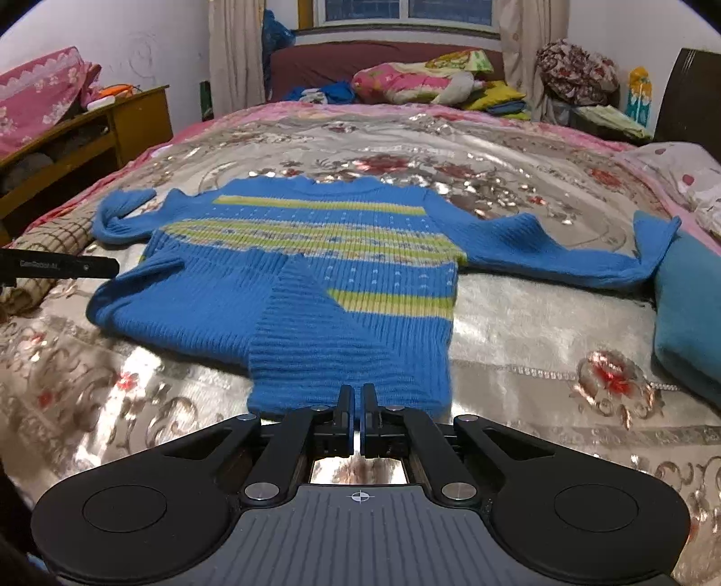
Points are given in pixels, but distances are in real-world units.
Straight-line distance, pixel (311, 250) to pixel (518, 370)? About 214 mm, straight-line.
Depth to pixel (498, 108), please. About 1439 mm.
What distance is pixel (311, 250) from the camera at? The camera is 318 mm from pixel (311, 250).
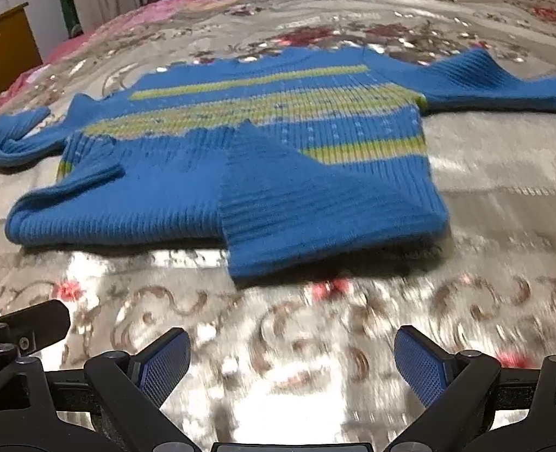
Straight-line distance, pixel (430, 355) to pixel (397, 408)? About 70 mm, straight-line.
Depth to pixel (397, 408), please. About 158 mm.
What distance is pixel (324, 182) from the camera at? The camera is 235 mm from pixel (324, 182).
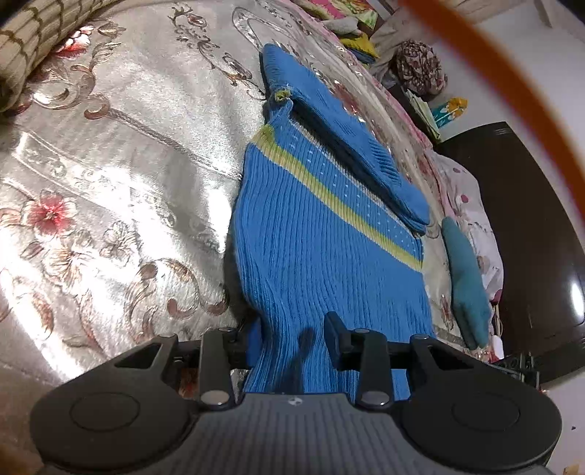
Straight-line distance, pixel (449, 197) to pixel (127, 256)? About 1144 mm, straight-line.
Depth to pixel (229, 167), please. About 182 mm.
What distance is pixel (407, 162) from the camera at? The camera is 711 mm from pixel (407, 162).
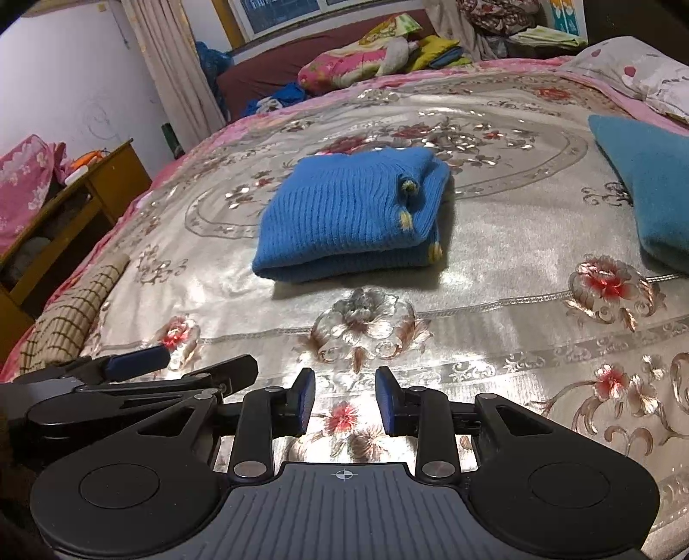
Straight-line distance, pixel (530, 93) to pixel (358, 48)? About 1387 mm, straight-line.
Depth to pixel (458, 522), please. About 42 mm.
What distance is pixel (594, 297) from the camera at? The camera is 191 mm from pixel (594, 297).
